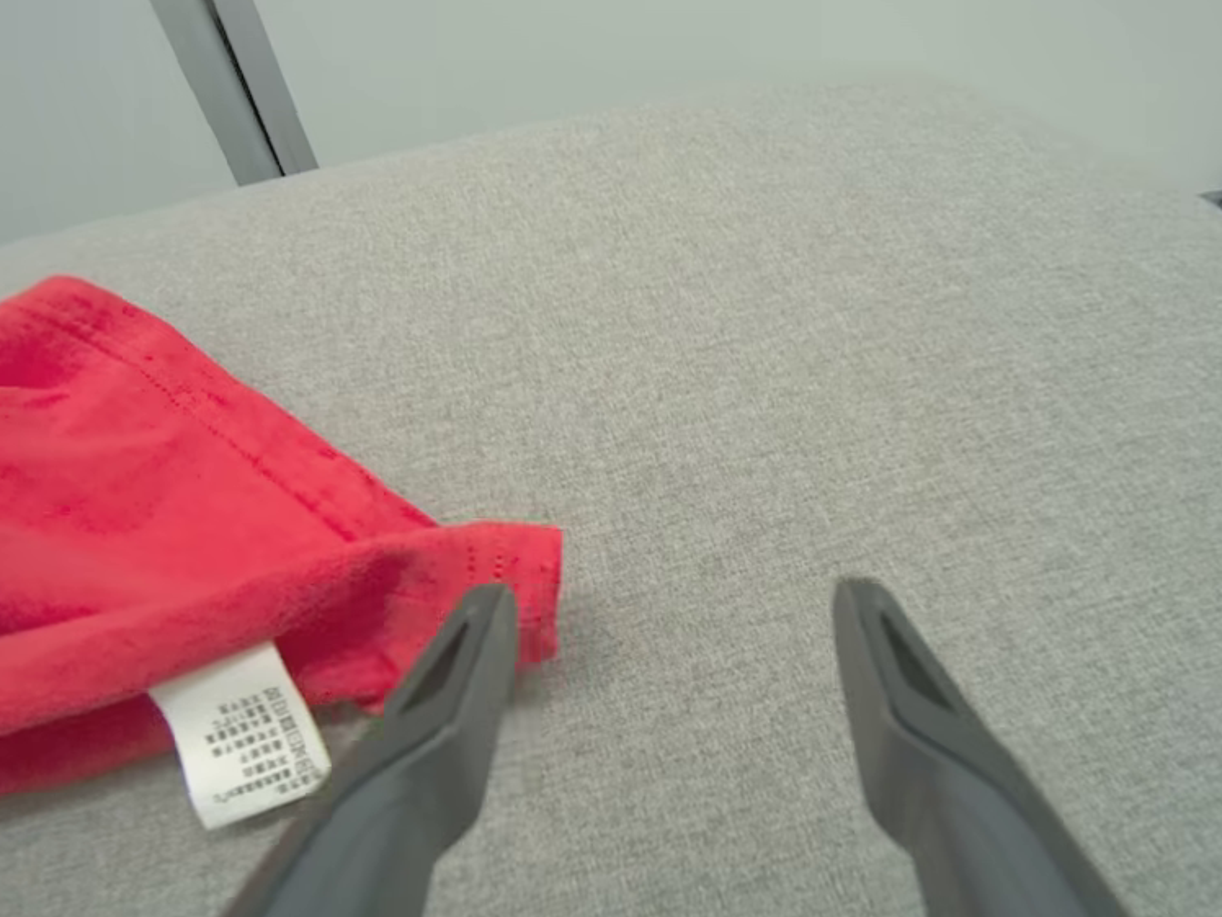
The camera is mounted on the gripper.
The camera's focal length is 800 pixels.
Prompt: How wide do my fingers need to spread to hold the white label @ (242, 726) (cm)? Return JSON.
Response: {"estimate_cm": 2.5}

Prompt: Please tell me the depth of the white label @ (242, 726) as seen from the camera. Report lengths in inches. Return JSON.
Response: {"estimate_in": 6.2}

